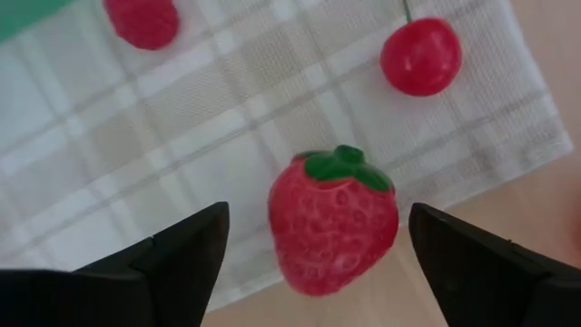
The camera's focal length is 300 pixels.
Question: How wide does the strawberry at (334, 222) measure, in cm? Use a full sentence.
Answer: From the image, the width of the strawberry at (334, 222) is estimated at 3.7 cm.

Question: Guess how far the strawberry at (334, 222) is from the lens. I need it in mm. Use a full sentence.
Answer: In this image, the depth of the strawberry at (334, 222) is roughly 78 mm.

